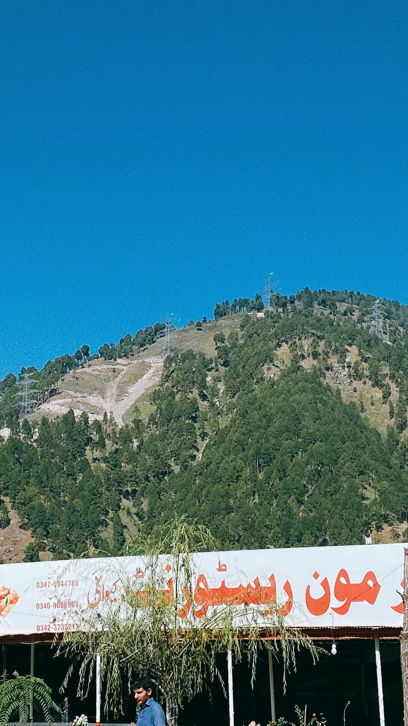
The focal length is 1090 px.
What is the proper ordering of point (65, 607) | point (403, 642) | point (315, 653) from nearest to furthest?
point (403, 642)
point (315, 653)
point (65, 607)

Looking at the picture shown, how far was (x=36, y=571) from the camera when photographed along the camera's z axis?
2645cm

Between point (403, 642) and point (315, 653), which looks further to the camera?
point (315, 653)

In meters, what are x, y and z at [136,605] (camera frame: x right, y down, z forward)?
(-1.06, 3.84, 16.95)

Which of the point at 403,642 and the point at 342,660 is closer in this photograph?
the point at 403,642

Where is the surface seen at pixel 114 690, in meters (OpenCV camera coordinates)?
(-1.88, 6.87, 22.51)

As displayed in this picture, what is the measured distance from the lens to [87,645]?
19.2 metres

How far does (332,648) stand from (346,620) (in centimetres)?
158

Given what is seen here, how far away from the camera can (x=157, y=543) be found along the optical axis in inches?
754

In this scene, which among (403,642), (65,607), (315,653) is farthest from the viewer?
(65,607)

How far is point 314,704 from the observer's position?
2613cm

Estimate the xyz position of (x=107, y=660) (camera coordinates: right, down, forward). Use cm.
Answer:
(-189, 586, 2116)

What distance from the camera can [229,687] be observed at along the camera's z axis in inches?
821

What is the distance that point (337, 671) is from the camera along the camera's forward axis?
26130 mm

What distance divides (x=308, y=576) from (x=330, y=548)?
779mm

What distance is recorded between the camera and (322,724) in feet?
79.6

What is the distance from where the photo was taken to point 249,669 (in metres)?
26.3

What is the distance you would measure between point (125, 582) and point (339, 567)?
6.13 meters

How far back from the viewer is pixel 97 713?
21.2 meters

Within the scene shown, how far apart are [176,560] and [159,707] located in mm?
8266

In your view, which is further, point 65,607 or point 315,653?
point 65,607

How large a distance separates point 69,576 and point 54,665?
4.98 metres

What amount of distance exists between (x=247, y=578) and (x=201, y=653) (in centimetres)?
714
